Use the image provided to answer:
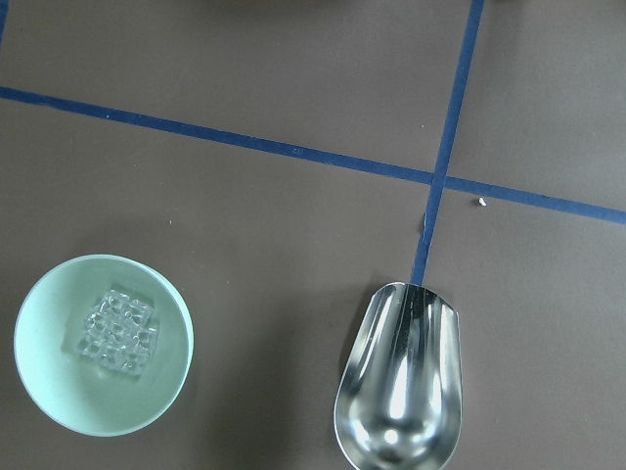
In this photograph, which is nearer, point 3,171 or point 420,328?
point 420,328

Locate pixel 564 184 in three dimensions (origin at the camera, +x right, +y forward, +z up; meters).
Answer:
(0.207, 0.373, 0.040)

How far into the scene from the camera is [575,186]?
37.2cm

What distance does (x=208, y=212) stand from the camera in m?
0.387

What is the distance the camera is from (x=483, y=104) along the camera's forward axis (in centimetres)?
37.5

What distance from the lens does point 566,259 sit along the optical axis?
0.374 meters

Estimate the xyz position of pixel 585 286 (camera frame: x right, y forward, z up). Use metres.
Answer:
(0.224, 0.373, -0.044)

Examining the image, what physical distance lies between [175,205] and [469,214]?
24.8cm

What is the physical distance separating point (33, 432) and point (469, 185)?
0.433 metres

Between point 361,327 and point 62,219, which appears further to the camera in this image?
point 62,219

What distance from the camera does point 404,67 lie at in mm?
378

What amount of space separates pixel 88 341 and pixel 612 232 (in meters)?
0.444

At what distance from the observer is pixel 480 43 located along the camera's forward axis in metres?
0.375

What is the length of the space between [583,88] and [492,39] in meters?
0.085

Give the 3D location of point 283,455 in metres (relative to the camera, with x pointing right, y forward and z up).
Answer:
(-0.027, 0.385, -0.189)

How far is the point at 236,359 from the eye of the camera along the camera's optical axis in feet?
1.270

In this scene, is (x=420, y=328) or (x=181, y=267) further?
(x=181, y=267)

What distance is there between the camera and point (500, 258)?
0.376 metres

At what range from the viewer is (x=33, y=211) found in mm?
394

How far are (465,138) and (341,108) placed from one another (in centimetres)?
10.6

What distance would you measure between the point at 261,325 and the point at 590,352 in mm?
274
